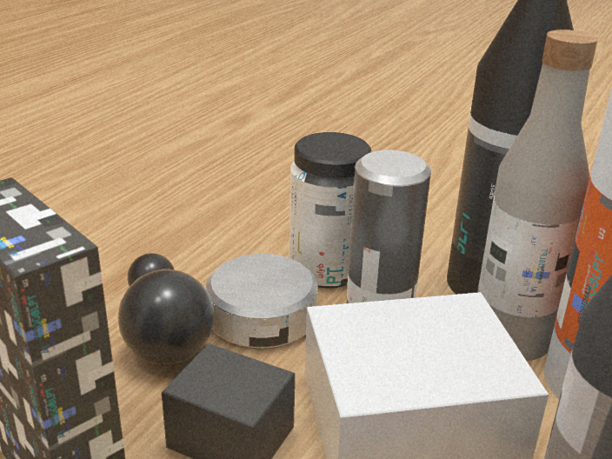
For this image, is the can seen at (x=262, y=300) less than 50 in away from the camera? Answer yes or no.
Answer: yes
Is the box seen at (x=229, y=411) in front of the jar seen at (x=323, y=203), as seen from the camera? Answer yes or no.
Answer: yes
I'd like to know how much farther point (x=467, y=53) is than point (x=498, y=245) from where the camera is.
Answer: approximately 27.9 in
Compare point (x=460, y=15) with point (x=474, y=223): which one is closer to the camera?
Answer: point (x=474, y=223)
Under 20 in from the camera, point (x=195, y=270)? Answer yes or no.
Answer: no
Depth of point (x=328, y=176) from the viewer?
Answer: approximately 22.4 in
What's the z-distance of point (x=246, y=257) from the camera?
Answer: approximately 23.4 in
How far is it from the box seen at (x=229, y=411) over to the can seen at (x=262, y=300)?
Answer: approximately 5.0 in
